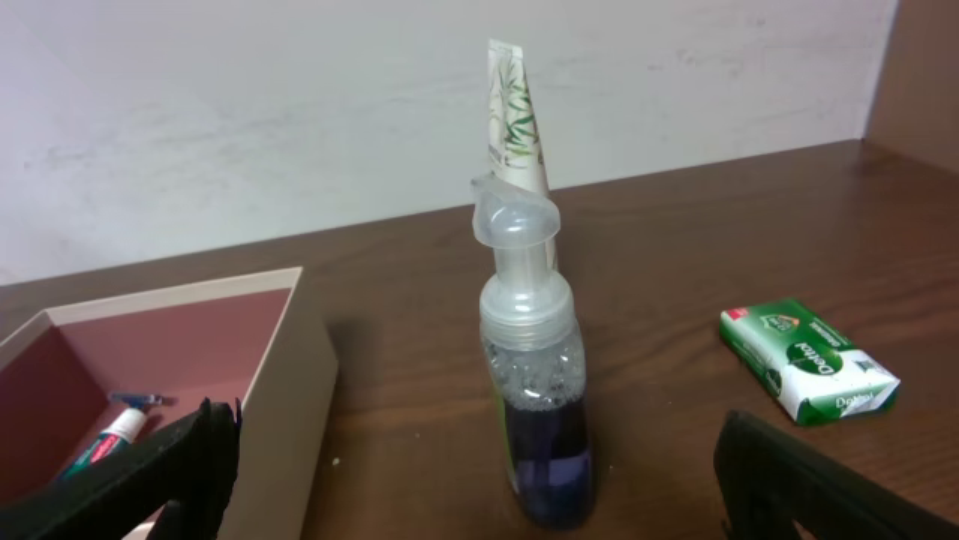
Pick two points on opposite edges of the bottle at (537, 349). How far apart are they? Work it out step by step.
Actual size ≈ 4.1 cm
Edge pixels: (487, 359), (581, 341)
Size in the image = √((581 − 487)² + (359 − 341)²) = 96 px
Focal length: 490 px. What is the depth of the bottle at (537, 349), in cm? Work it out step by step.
Depth = focal length × actual size ÷ size in the image = 490 × 4.1 ÷ 96 = 20.9 cm
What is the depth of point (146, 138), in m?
0.526
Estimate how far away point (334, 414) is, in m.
0.342
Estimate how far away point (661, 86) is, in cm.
55.8
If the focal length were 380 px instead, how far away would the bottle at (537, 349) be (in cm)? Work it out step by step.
Depth = focal length × actual size ÷ size in the image = 380 × 4.1 ÷ 96 = 16.2 cm
